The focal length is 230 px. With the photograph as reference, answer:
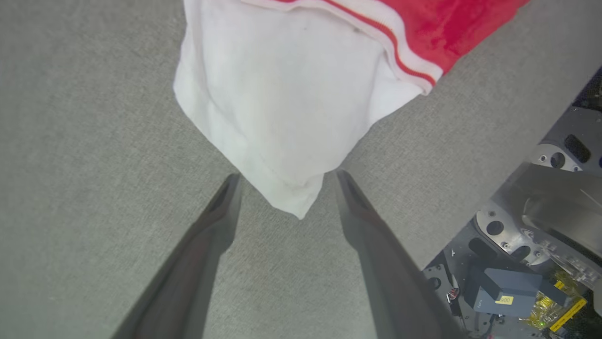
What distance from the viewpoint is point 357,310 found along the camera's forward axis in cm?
18.9

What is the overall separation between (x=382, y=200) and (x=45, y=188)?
10.07 inches

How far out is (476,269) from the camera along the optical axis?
0.414m

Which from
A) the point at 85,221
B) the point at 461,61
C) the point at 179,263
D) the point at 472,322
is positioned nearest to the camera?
the point at 179,263

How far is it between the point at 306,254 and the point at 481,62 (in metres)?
0.175

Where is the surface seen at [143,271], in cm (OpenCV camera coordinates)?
(-12.2, 8.5, 17.4)

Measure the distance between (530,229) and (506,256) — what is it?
95 millimetres

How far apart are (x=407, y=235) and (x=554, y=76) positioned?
0.491 feet

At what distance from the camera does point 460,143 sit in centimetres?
15.6

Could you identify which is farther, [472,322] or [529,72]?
[472,322]

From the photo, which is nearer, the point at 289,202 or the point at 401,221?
the point at 289,202

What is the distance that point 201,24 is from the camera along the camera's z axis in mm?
124

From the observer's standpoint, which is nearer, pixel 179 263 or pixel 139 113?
pixel 179 263

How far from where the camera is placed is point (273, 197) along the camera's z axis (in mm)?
148

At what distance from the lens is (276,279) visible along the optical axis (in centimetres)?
17.6

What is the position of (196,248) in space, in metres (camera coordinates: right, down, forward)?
(-0.032, 0.026, 0.069)

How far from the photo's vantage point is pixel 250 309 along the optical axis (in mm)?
181

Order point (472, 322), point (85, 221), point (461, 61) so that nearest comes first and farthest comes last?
point (461, 61)
point (85, 221)
point (472, 322)

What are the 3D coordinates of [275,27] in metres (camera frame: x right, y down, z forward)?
(-0.013, -0.071, 0.120)

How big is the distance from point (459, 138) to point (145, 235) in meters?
0.235

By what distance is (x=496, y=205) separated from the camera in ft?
1.305

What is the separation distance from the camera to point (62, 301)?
18.8cm
